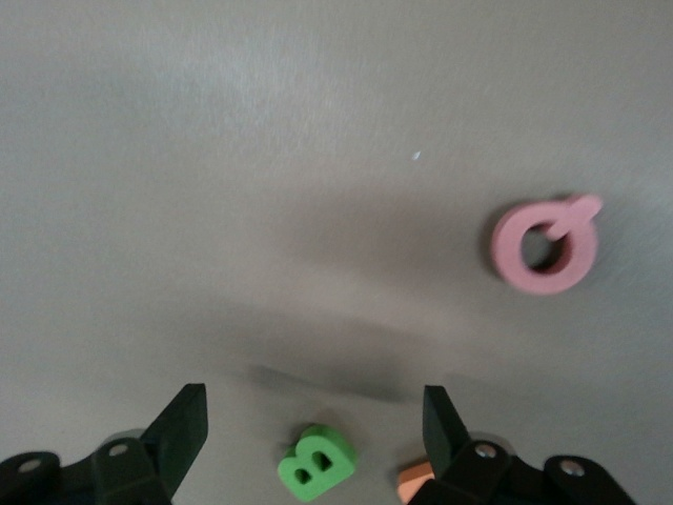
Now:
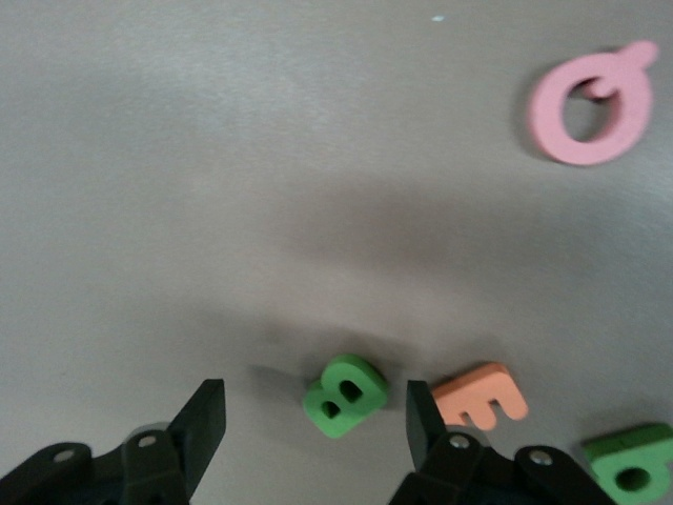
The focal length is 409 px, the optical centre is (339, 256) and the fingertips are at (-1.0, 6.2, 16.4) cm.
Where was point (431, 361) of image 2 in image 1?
[397, 444]
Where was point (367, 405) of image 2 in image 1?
[336, 474]
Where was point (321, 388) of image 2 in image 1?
[295, 456]
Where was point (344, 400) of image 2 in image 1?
[316, 469]
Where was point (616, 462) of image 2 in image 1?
out of view
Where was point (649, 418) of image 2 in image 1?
out of view
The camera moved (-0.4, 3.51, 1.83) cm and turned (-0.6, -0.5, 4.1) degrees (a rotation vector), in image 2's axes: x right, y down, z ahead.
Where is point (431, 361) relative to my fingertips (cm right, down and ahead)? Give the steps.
Same point in image 1: (397, 444)
Lens distortion: small
With the camera's turn undone = (397, 444) rotated by (0.6, 0.5, -4.1) degrees = (413, 434)
Shift in y = 434 − 361 = 73 px
Pixels from centre = 434 − 256 = 178 px
Depth = (focal length × move down − pixels from centre × move ahead) ÷ shift = (409 × 3.51 − 178 × 1.83) ÷ 73 = (1435.59 − 325.74) ÷ 73 = 1109.85 ÷ 73 = 15.2 cm
Right of the camera = (x − centre x) × depth ÷ focal length = (431 − 339) × 15.2 ÷ 409 = 3.4 cm
Down from the camera = (y − centre y) × depth ÷ focal length = (361 − 256) × 15.2 ÷ 409 = 3.9 cm
From the fingertips = (right, down, depth) − fingertips = (3.4, 3.9, 15.2) − (-1.0, 6.2, 16.4) = (4.4, -2.3, -1.2) cm
Between the fingers? no
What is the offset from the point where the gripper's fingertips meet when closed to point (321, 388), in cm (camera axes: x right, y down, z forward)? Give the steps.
Same point in image 1: (295, 456)
Lens distortion: small
With the camera's turn undone = (295, 456) rotated by (0.6, 0.5, -4.1) degrees = (313, 453)
Shift in y = 453 − 388 = 65 px
Pixels from centre = 453 − 256 = 197 px
Depth = (focal length × move down − pixels from centre × move ahead) ÷ shift = (409 × 3.51 − 197 × 1.83) ÷ 65 = (1435.59 − 360.51) ÷ 65 = 1075.08 ÷ 65 = 16.5 cm
Right of the camera = (x − centre x) × depth ÷ focal length = (321 − 339) × 16.5 ÷ 409 = -0.7 cm
Down from the camera = (y − centre y) × depth ÷ focal length = (388 − 256) × 16.5 ÷ 409 = 5.3 cm
From the fingertips = (right, down, depth) − fingertips = (-0.7, 5.3, 16.5) − (-1.0, 6.2, 16.4) = (0.3, -0.9, 0.1) cm
Between the fingers? yes
